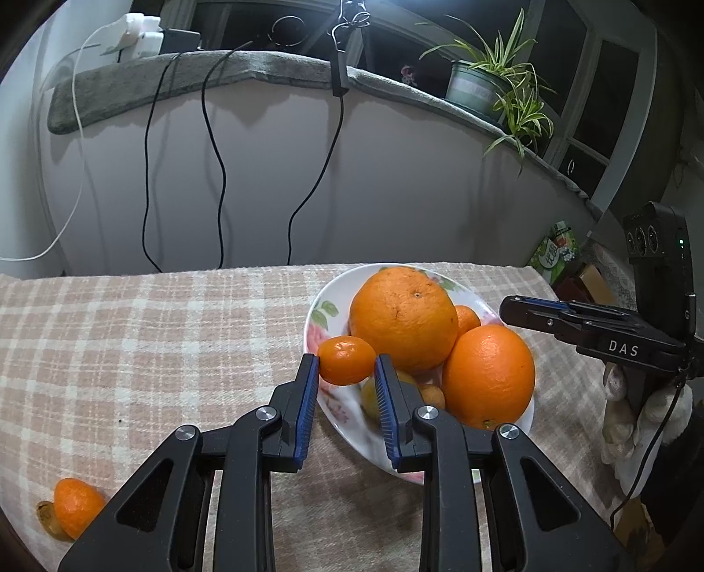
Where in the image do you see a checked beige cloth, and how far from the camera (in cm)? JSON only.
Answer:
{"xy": [154, 343], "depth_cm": 15.0}

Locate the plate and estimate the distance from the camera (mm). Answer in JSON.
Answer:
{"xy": [313, 317], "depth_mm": 167}

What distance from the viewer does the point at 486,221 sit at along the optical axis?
549mm

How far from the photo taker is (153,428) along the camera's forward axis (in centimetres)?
11.3

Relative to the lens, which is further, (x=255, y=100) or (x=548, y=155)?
(x=548, y=155)

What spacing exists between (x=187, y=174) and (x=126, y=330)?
0.250 m

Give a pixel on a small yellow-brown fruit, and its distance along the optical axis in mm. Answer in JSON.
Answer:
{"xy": [431, 394], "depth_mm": 148}

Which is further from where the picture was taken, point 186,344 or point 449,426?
point 186,344

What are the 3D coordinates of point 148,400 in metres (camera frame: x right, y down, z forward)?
(-0.121, 0.066, 0.123)

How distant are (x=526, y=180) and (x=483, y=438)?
25.22 inches

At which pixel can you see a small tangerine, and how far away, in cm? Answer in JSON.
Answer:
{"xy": [347, 360], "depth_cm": 11.5}

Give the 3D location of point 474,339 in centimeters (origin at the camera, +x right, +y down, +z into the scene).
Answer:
(7.7, 2.9, 15.1)

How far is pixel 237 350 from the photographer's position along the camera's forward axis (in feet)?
0.558

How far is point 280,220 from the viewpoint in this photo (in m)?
0.405

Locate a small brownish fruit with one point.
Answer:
(45, 518)

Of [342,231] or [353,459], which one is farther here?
[342,231]

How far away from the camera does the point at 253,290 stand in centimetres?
21.2

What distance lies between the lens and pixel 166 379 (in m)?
0.137

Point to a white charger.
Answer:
(136,31)

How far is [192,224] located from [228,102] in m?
0.188

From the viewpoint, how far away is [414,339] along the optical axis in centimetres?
14.6

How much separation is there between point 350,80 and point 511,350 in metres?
0.335

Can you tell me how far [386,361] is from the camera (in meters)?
0.113
